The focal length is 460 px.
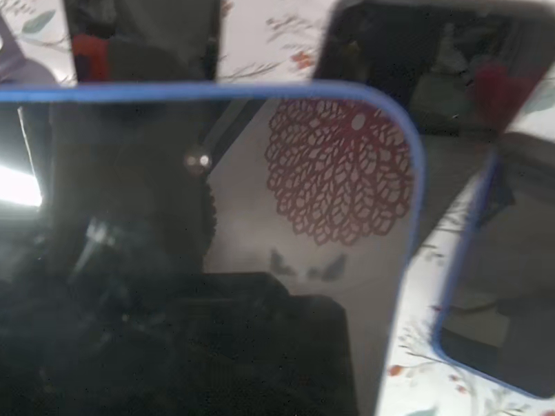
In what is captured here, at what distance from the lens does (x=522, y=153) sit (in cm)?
35.7

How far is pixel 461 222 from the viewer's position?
346mm

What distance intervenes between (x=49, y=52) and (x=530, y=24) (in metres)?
0.310

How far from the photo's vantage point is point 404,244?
6.6 cm

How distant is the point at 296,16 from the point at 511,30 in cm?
23.0

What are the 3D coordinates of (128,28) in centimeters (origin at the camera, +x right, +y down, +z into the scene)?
(-6.6, -7.4, 20.1)

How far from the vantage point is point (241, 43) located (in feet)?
1.204

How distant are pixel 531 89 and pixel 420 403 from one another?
0.614 ft

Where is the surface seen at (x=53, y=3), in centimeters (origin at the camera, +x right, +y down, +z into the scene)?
(-18.1, -15.7, 35.8)

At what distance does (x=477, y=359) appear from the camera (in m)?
0.311

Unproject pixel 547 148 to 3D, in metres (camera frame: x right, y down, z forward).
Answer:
(0.160, -0.032, 0.361)

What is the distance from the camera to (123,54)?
209 mm

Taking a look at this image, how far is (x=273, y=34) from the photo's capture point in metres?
0.373

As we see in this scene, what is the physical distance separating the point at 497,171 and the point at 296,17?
169 mm

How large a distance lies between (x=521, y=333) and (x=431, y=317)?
47mm

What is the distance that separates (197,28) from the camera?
7.96 inches

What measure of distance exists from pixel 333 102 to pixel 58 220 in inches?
1.34

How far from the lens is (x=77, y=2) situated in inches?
7.59
